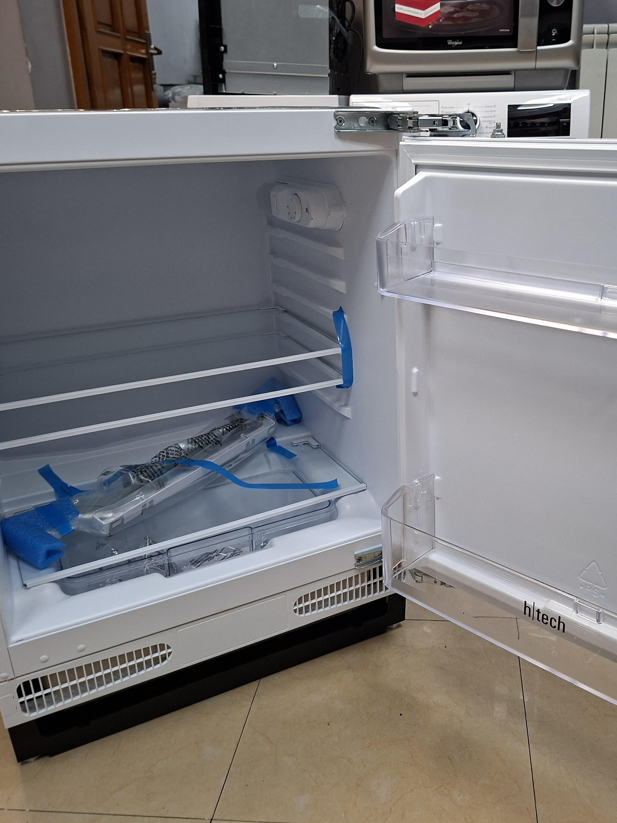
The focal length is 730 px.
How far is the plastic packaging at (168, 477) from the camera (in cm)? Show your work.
Edges: (73, 527), (273, 418)
Real span ≈ 37.9 cm
Span in pixels = sqrt((273 - 73)^2 + (527 - 418)^2) = 228 px
Distance from the camera = focal length * real span / span in pixels = 730 * 37.9 / 228 = 121.3 cm
